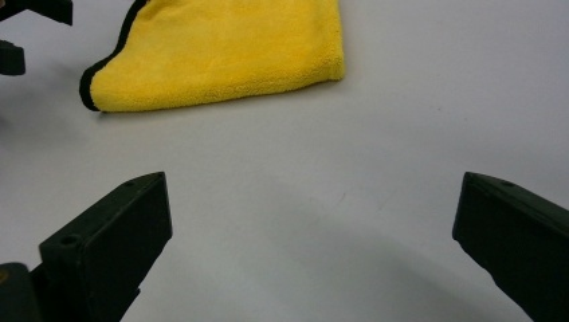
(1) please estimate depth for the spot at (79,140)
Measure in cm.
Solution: 22.8 cm
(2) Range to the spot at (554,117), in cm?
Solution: 15.3 cm
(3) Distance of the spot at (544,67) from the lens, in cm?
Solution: 17.4 cm
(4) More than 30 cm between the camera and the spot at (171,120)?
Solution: nope
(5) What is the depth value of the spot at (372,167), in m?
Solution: 0.158 m
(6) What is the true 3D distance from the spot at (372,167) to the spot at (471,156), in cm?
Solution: 5.0 cm
